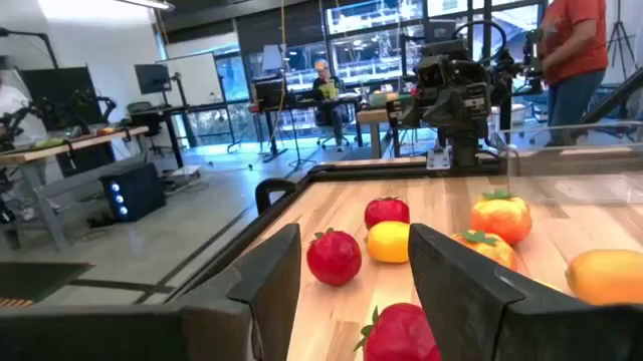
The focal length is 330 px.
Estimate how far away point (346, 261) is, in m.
0.38
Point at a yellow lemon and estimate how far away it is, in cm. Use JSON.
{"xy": [387, 241], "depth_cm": 42.5}
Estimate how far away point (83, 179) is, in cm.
308.8
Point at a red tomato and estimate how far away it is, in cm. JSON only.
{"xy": [385, 209], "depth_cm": 50.0}
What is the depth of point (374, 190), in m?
0.72
